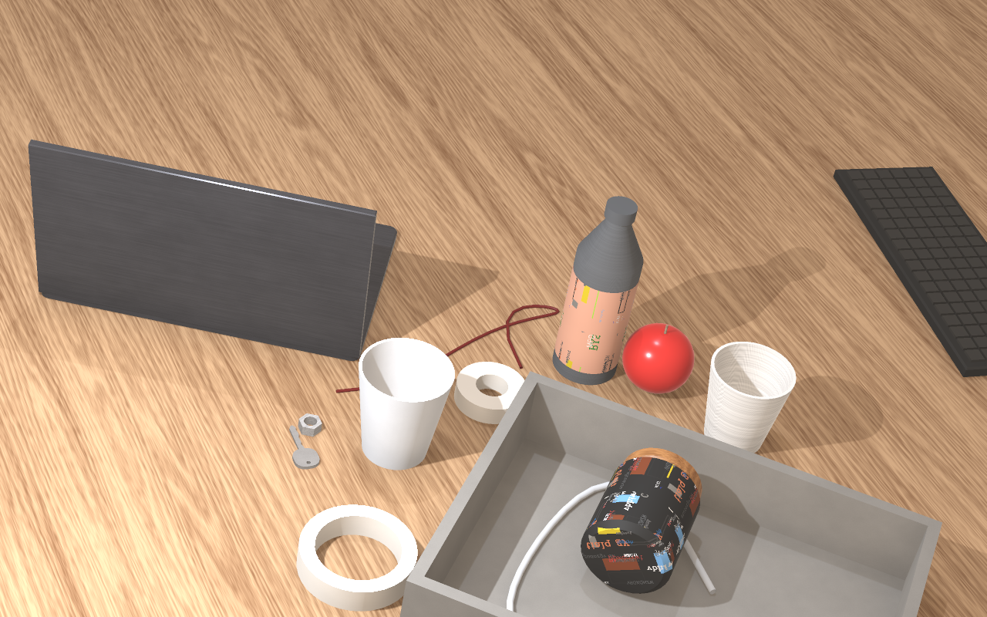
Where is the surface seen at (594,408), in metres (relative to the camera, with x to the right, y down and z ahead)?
(0.094, 0.093, 1.762)

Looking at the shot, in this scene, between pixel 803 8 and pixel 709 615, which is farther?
pixel 803 8

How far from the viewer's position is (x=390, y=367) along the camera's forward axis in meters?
1.765

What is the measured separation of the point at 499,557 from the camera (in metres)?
1.687

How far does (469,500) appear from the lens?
1.639 meters

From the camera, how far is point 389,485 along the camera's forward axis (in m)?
1.741

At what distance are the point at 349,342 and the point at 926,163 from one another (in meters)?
0.840

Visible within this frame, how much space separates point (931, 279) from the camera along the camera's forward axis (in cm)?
209.8

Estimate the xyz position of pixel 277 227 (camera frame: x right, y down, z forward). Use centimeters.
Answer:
(-19.9, -7.4, 174.5)

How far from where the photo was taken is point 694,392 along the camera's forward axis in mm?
1909

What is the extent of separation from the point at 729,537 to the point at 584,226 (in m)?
0.478

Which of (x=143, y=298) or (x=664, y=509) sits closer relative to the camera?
(x=664, y=509)

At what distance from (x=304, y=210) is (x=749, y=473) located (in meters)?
0.472

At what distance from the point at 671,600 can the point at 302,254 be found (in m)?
0.464

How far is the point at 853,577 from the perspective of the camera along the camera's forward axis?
1.736m

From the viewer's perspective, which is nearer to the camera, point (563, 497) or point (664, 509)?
point (664, 509)

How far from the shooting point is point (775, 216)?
217.3 cm

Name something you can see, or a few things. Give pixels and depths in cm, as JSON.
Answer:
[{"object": "nut", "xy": [311, 421], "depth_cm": 178.5}]
